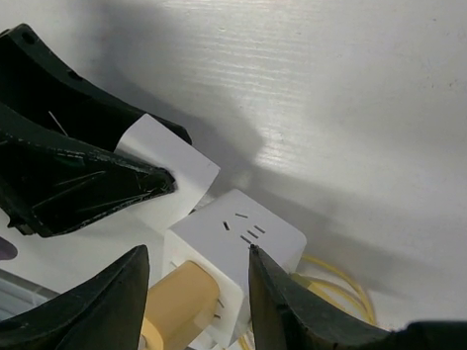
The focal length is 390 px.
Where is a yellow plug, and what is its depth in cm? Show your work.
Position in the image: (181, 302)
Endpoints: (145, 340), (210, 276)
Size in pixels = √((210 - 145)² + (340 - 276)²) = 91 px
True size ≈ 4.4 cm
Depth = focal length · true size / size in pixels = 390 · 4.4 / 91 = 18.9 cm
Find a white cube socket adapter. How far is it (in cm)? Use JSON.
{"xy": [148, 141], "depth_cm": 21.6}
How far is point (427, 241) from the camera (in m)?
0.23
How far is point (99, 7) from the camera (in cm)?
26.7
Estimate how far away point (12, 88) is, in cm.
22.2
